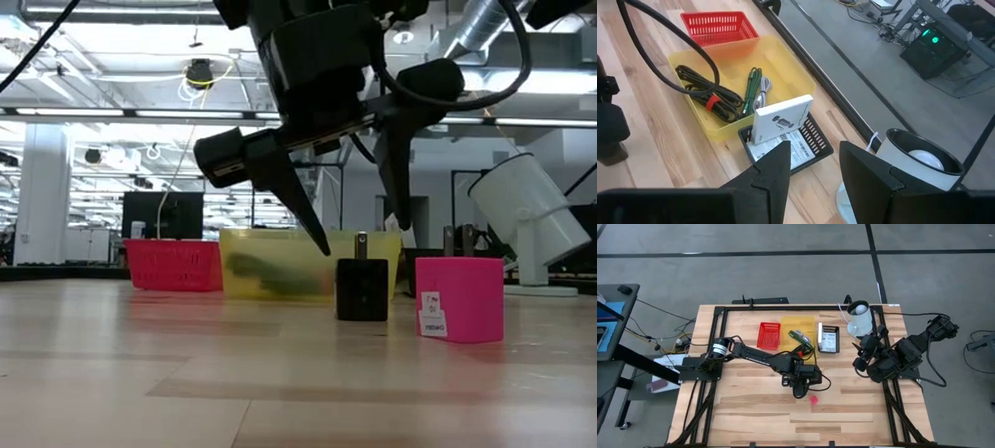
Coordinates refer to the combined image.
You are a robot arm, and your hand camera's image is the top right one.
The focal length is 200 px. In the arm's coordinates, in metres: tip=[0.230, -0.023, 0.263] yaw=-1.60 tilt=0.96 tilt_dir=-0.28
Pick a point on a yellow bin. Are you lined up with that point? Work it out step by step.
Yellow bin: at (784, 62)
Where the gripper would land if lowered straight down: (746, 209)
Gap right in the image ≈ 0.048 m
Gap up in the image ≈ 0.346 m
Image right, in the arm's axes = (cos(yaw), sin(yaw)) = (cos(-1.60), sin(-1.60)) = (-0.029, -1.000)
Image up, in the arm's axes = (-sin(yaw), cos(yaw)) = (1.000, -0.029)
Move = gap right * image right + gap up * image up = 0.048 * (-0.029, -1.000) + 0.346 * (1.000, -0.029) = (0.345, -0.058) m
Goal = tip + move = (0.230, -0.023) + (0.345, -0.058) = (0.575, -0.081) m
Length of the move = sqrt(0.345^2 + (-0.058)^2) = 0.350 m
Lined up (within 0.02 m)? 0.350 >= 0.02, so no
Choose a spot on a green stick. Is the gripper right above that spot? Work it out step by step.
Green stick: at (753, 84)
Where the gripper would land if lowered straight down: (746, 209)
Gap right in the image ≈ -0.020 m (measured in the arm's xy plane; from this camera angle, the point appears right of the landing spot)
Gap up in the image ≈ 0.266 m
Image right, in the arm's axes = (cos(yaw), sin(yaw)) = (cos(-1.60), sin(-1.60)) = (-0.029, -1.000)
Image up, in the arm's axes = (-sin(yaw), cos(yaw)) = (1.000, -0.029)
Move = gap right * image right + gap up * image up = -0.020 * (-0.029, -1.000) + 0.266 * (1.000, -0.029) = (0.267, 0.012) m
Goal = tip + move = (0.230, -0.023) + (0.267, 0.012) = (0.497, -0.011) m
Length of the move = sqrt(0.267^2 + 0.012^2) = 0.267 m
Lined up (within 0.02 m)? 0.267 >= 0.02, so no
